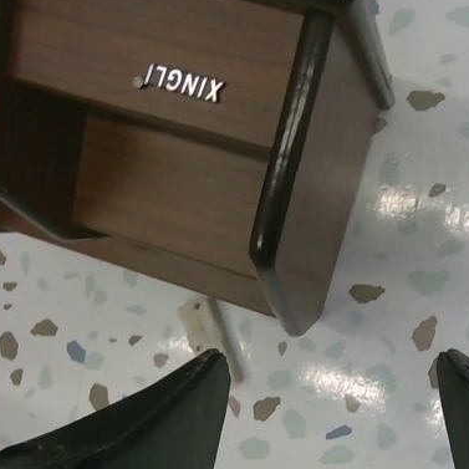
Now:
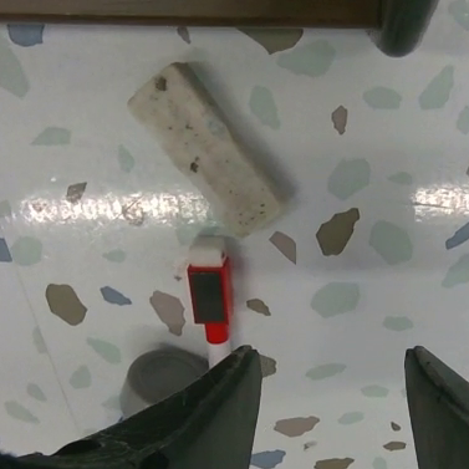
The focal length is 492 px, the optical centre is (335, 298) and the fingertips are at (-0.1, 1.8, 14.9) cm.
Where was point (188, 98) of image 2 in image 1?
[207, 316]
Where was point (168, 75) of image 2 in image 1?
[202, 303]
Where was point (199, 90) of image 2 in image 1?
[215, 314]
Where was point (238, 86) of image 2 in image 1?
[235, 317]
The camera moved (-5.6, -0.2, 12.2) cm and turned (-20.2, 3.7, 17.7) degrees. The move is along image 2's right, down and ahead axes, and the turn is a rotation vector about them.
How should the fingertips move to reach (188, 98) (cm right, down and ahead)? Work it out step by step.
Match in image 1: (207, 316)
Lens distortion: small
Without the rotation = (207, 316) rotated by (20.2, -3.7, -17.7) degrees = (152, 185)
Parallax in y = 185 − 98 = 87 px
Pixels from centre = 185 − 298 = -113 px
Depth = (focal length × move down − pixels from centre × move ahead) / parallax = (492 × (-0.2) − (-113) × 12.2) / 87 = (-98.4 − (-1378.6)) / 87 = 1280.2 / 87 = 14.7 cm
Right of the camera = (x − centre x) × depth / focal length = (188 − 335) × 14.7 / 492 = -4.4 cm
Down from the camera = (y − centre y) × depth / focal length = (98 − 298) × 14.7 / 492 = -6.0 cm
From the fingertips = (right, down, depth) − fingertips = (-4.4, -6.0, 14.7) − (-0.1, 1.8, 14.9) = (-4.3, -7.8, -0.2) cm
Between the fingers? no
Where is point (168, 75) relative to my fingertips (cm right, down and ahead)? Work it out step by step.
Match in image 1: (202, 303)
Lens distortion: small
Without the rotation = (202, 303) rotated by (20.2, -3.7, -17.7) degrees = (141, 174)
Parallax in y = 174 − 75 = 99 px
Pixels from centre = 174 − 298 = -124 px
Depth = (focal length × move down − pixels from centre × move ahead) / parallax = (492 × (-0.2) − (-124) × 12.2) / 99 = (-98.4 − (-1512.8)) / 99 = 1414.4 / 99 = 14.3 cm
Right of the camera = (x − centre x) × depth / focal length = (168 − 335) × 14.3 / 492 = -4.9 cm
Down from the camera = (y − centre y) × depth / focal length = (75 − 298) × 14.3 / 492 = -6.5 cm
From the fingertips = (right, down, depth) − fingertips = (-4.9, -6.5, 14.3) − (-0.1, 1.8, 14.9) = (-4.8, -8.3, -0.6) cm
Between the fingers? no
